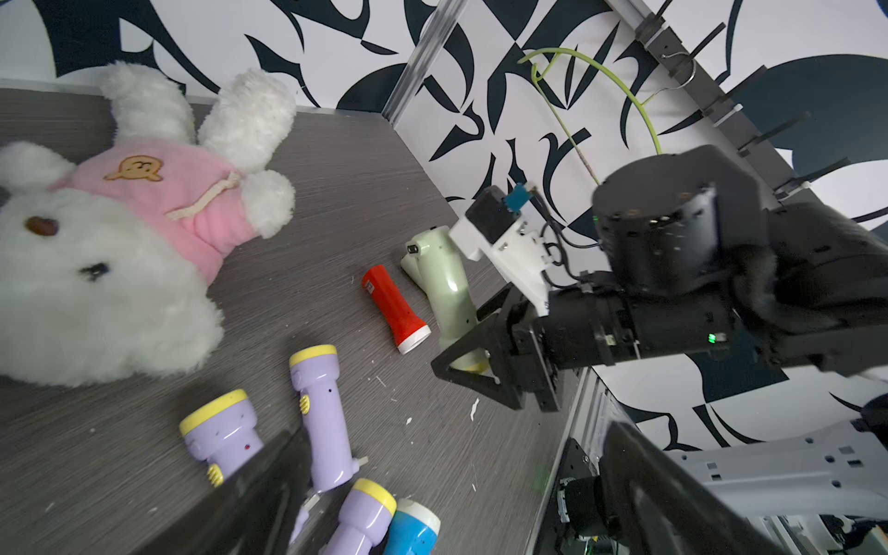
**Is the red flashlight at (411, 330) still farther away than 60cm along the line the tool tip is pointing? True or false?**
False

**To line the hand up with the white rabbit plush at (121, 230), how far left or right, and how far up or down?**
22.4cm left / 1.4cm up

**sideways move needed to align with the red flashlight?**
5.3cm left

**What's the approach-axis offset to the white rabbit plush from the fingertips?**
13.6cm

